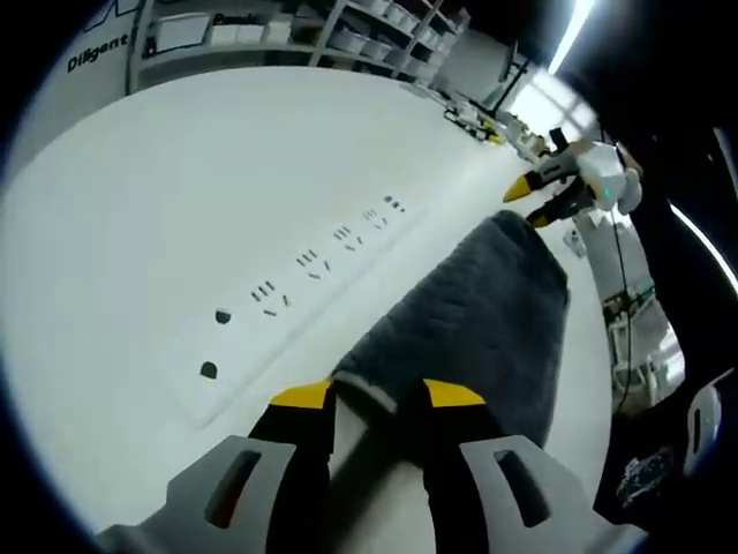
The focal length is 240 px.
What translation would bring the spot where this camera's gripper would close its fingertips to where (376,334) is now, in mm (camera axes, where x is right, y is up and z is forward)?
(4, 17, 16)

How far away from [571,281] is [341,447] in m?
0.572

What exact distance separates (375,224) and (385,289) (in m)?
0.071

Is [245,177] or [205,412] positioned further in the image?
[245,177]

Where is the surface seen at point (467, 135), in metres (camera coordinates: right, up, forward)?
(0.331, 0.495, 0.716)

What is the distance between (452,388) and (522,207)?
57.6cm

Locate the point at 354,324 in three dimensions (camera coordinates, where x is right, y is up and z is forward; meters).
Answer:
(-0.013, -0.033, 0.164)

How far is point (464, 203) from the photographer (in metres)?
0.348

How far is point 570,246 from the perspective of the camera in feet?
1.861

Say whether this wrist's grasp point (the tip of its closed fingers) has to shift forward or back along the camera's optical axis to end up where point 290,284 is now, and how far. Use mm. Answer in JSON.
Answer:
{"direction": "forward", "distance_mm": 36}

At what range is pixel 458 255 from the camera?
223mm

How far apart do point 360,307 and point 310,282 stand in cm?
3.9

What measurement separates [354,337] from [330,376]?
34 millimetres

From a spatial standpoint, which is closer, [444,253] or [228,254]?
[228,254]

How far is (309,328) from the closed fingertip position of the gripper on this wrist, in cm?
4.9

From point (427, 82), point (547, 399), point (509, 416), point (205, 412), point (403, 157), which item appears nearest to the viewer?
point (205, 412)

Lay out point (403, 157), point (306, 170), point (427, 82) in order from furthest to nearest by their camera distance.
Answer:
1. point (427, 82)
2. point (403, 157)
3. point (306, 170)

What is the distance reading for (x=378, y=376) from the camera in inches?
4.76

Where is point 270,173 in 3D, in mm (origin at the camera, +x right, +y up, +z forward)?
(-102, 101, 212)

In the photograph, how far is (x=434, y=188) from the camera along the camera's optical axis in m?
0.330

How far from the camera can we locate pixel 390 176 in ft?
0.970

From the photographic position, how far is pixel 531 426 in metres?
0.138

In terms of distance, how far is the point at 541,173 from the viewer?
0.872 ft

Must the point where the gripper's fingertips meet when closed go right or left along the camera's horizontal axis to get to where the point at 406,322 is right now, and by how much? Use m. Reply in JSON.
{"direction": "right", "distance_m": 0.023}

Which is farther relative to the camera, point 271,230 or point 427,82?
point 427,82

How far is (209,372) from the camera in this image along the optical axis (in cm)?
10.7

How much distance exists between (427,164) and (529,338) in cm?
31.1
